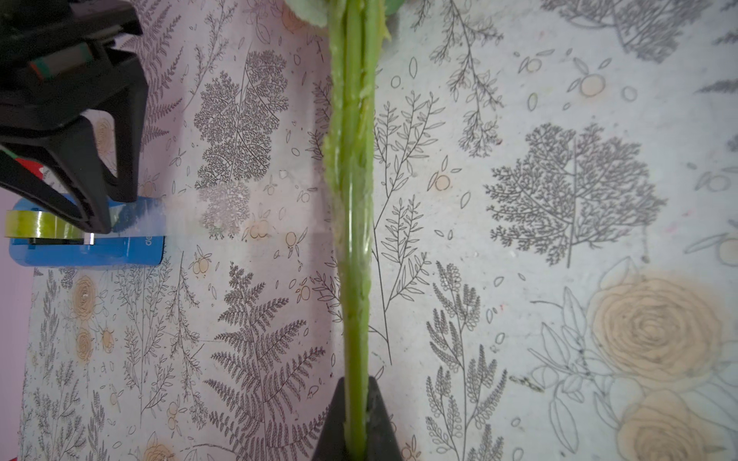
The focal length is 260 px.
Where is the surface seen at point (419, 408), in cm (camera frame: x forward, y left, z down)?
(12.9, -3.0, 8.0)

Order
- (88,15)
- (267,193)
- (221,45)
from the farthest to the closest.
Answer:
(221,45) > (267,193) > (88,15)

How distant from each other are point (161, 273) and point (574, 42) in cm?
29.4

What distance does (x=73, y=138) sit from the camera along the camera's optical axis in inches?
4.37

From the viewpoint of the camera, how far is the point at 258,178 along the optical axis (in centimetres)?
17.6

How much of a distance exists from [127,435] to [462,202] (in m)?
0.311

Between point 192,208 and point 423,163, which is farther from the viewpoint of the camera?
point 192,208

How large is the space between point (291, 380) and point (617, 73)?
215 mm

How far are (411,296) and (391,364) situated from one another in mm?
35

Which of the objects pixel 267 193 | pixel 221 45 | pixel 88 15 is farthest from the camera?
pixel 221 45

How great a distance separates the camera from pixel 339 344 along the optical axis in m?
0.146

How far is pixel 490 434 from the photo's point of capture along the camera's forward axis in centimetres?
11.7

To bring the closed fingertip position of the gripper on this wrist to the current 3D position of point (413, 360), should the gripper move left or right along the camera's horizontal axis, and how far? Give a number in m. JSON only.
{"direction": "right", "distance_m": 0.027}

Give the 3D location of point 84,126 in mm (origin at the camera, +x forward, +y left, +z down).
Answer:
(113, 121, -47)

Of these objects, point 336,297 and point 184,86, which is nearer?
point 336,297

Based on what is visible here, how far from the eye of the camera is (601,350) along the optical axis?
0.344ft

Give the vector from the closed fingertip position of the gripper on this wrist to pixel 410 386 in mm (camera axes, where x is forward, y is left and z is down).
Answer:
(36, -26, 20)

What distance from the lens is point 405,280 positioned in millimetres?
135

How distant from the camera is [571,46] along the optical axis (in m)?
0.114

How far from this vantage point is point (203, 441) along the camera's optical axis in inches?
7.15

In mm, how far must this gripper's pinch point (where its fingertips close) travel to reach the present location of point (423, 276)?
58

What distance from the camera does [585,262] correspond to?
0.355 feet

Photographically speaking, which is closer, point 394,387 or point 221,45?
point 394,387

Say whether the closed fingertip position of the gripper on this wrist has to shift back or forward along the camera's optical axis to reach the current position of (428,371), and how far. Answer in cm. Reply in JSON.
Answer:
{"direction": "forward", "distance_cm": 3.3}

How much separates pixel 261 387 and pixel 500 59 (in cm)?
21.9

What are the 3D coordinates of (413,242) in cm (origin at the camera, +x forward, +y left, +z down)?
(13.5, -2.7, 0.2)

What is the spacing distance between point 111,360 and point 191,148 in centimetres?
19.1
